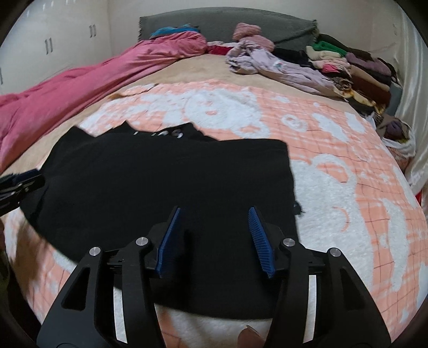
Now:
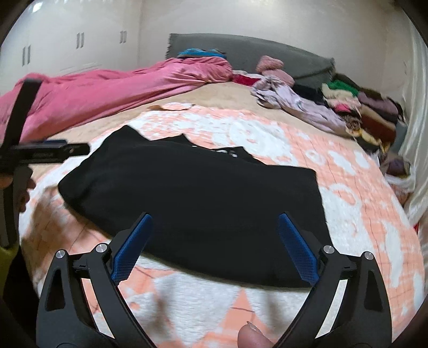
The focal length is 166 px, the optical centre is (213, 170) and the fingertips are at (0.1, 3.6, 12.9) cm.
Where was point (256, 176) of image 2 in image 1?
[201, 158]
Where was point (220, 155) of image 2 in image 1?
[160, 139]
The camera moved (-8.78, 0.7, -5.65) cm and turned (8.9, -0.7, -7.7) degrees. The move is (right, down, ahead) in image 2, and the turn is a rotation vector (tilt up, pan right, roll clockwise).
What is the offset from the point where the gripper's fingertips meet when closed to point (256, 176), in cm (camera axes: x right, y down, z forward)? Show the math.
In image 1: (201, 158)
Lens distortion: small
Without the rotation = (201, 158) rotated by (-8.9, 0.7, 7.7) degrees = (203, 182)
Parallax in x = 203 − 256 = -53 px
Pixels from centre = 203 − 213 = -10 px
Depth = (focal length × move right − pixels from centre × move ahead) / parallax = (166 × (-8.78) − (-10) × (-5.65)) / (-53) = (-1457.48 − 56.5) / (-53) = -1513.98 / (-53) = 28.6 cm
Right of the camera = (x − centre x) × depth / focal length = (256 − 213) × 28.6 / 166 = 7.4 cm
Down from the camera = (y − centre y) × depth / focal length = (176 − 170) × 28.6 / 166 = 1.0 cm
Offset = (right, down, depth) − fingertips = (7.4, 1.0, 28.6) − (0.1, 3.6, 12.9) = (7.3, -2.6, 15.7) cm
If I closed now, would that point be between the fingertips? no
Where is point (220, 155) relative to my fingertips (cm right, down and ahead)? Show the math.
In image 1: (160, 139)
Lens distortion: small
Without the rotation = (160, 139) rotated by (-8.9, 0.7, 7.7) degrees = (166, 159)
Parallax in x = 166 − 220 = -54 px
Pixels from centre = 166 − 213 = -47 px
Depth = (focal length × move right − pixels from centre × move ahead) / parallax = (166 × (-8.78) − (-47) × (-5.65)) / (-54) = (-1457.48 − 265.55) / (-54) = -1723.03 / (-54) = 31.9 cm
Right of the camera = (x − centre x) × depth / focal length = (220 − 213) × 31.9 / 166 = 1.3 cm
Down from the camera = (y − centre y) × depth / focal length = (155 − 170) × 31.9 / 166 = -2.9 cm
Offset = (right, down, depth) − fingertips = (1.3, -2.9, 31.9) − (0.1, 3.6, 12.9) = (1.2, -6.5, 19.0) cm
If I closed now, would that point be between the fingertips? no
